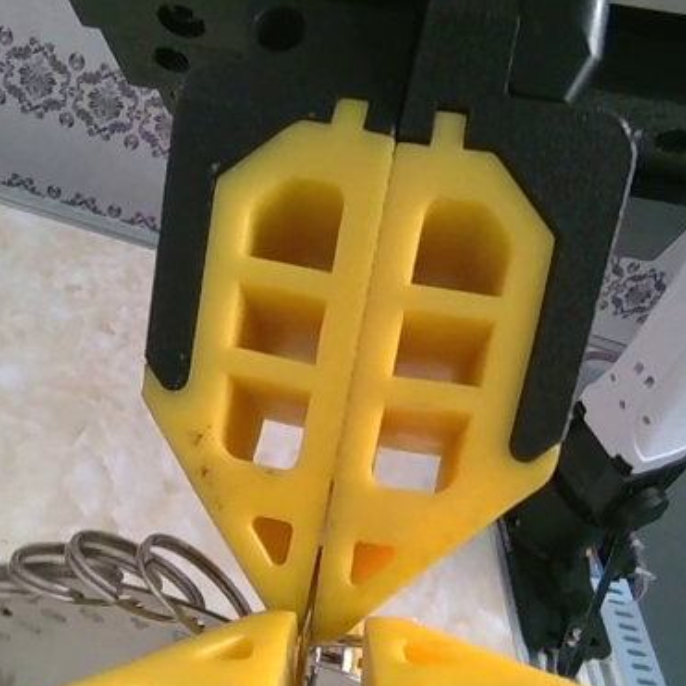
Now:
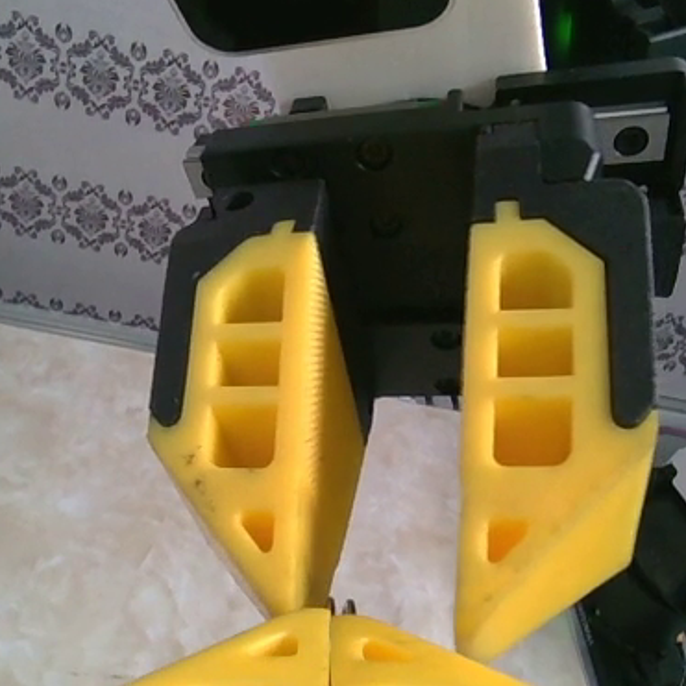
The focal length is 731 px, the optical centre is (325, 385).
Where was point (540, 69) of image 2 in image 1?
out of view
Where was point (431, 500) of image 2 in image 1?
hidden
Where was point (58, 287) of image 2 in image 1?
out of view
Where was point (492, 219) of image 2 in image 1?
moved
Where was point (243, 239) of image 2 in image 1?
moved
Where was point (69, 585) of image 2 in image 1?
[0, 454]
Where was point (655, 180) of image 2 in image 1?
moved
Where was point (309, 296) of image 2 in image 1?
moved
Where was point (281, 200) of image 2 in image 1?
moved
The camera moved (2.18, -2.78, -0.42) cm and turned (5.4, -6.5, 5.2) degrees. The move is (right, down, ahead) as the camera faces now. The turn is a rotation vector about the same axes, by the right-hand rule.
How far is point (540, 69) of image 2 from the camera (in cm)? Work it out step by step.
In image 1: out of view, so can't triangulate
Depth by eye ~ 13.2 cm
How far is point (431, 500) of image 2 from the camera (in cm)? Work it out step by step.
In image 1: hidden, so can't triangulate
Depth by eye ~ 61.6 cm
